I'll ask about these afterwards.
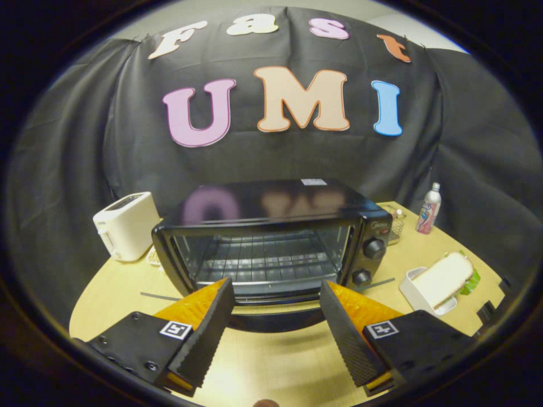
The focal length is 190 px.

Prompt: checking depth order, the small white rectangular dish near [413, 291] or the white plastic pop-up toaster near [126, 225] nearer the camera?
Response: small white rectangular dish

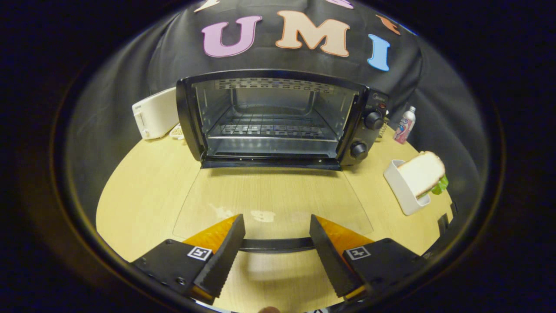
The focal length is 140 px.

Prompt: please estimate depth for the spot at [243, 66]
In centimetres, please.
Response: 49.1

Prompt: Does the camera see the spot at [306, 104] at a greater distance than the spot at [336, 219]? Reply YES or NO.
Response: YES

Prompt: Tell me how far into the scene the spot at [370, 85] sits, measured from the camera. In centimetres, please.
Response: 56.3

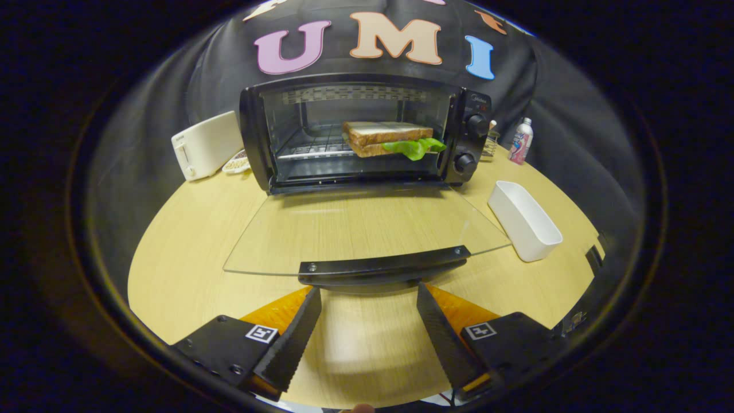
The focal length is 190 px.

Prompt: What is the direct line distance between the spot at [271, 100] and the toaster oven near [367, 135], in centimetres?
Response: 13.8

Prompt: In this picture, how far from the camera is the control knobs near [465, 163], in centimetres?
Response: 23.6

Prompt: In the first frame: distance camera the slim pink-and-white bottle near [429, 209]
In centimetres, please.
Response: 45.1

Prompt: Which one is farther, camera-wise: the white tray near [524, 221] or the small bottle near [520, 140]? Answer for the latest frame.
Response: small bottle

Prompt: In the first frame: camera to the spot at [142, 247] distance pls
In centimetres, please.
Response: 41.2

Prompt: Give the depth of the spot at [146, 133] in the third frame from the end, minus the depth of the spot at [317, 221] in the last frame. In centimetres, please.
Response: 34.0

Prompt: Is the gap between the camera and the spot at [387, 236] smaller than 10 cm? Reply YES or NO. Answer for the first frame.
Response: NO

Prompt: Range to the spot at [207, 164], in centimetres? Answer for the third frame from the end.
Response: 66.2

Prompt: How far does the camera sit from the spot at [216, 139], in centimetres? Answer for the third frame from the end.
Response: 62.2

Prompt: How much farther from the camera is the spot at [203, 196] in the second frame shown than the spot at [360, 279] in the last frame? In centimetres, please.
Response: 7.2

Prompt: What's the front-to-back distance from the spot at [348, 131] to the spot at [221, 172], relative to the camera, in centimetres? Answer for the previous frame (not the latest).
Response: 3.4

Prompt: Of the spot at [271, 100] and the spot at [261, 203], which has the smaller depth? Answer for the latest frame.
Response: spot at [271, 100]

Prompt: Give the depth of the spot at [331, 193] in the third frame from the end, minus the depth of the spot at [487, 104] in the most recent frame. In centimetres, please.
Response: 12.8

